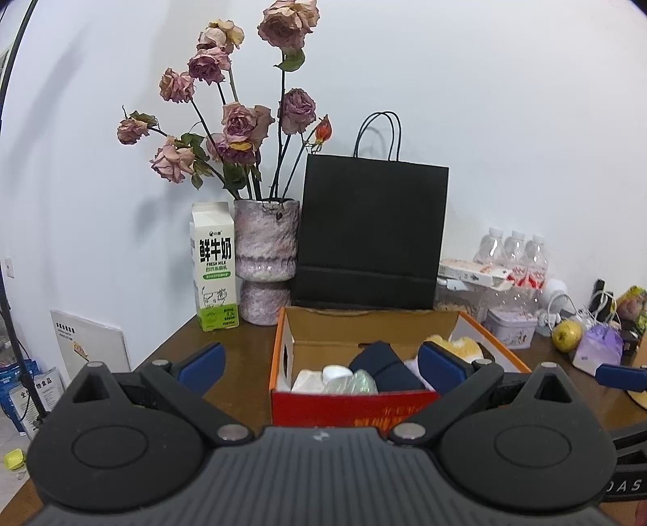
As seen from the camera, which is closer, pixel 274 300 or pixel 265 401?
pixel 265 401

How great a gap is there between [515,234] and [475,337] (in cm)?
27.6

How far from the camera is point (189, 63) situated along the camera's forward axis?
31.8 cm

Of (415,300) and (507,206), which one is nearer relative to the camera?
(415,300)

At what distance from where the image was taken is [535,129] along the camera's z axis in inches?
20.42

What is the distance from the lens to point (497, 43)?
473 mm

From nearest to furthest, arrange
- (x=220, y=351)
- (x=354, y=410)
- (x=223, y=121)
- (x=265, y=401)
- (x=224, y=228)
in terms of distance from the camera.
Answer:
(x=220, y=351), (x=354, y=410), (x=265, y=401), (x=223, y=121), (x=224, y=228)

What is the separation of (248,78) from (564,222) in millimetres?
823

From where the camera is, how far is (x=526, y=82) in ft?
1.606

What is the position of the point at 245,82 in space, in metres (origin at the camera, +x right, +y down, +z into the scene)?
(-0.170, -0.415, 0.562)

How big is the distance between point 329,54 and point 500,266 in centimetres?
58.5

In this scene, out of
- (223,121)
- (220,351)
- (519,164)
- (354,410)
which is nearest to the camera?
(220,351)

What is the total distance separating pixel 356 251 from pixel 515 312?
1.193 ft

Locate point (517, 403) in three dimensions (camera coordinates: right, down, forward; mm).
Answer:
(53, 36, 63)

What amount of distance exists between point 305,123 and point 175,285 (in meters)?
0.516

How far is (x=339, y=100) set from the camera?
560 mm

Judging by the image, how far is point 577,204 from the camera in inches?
21.46

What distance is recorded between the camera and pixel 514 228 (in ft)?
1.916

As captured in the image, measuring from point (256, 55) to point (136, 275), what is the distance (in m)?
0.634

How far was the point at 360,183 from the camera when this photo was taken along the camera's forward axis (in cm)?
49.8

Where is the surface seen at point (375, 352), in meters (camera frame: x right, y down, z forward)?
(0.073, 0.113, 0.401)

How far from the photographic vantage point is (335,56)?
53.3cm

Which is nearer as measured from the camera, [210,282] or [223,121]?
[223,121]
